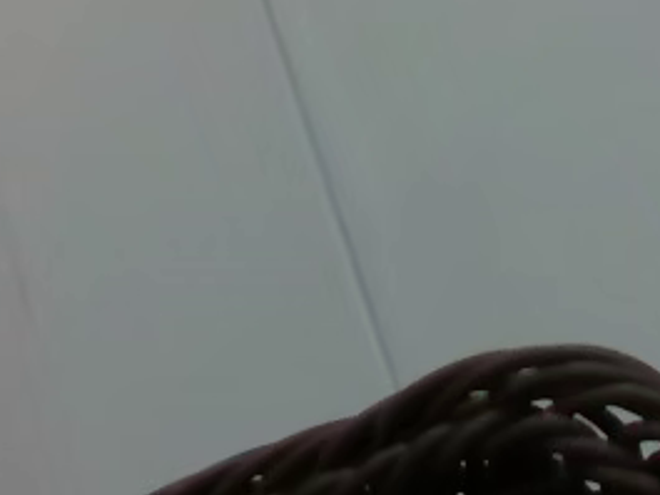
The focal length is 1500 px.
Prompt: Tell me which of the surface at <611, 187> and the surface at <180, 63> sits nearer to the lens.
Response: The surface at <611, 187> is nearer.

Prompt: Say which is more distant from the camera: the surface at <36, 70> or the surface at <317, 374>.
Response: Farther: the surface at <36, 70>

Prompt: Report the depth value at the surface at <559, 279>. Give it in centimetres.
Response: Looks like 64.7 cm.

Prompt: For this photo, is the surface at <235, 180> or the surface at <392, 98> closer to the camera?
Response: I'd say the surface at <392, 98>.

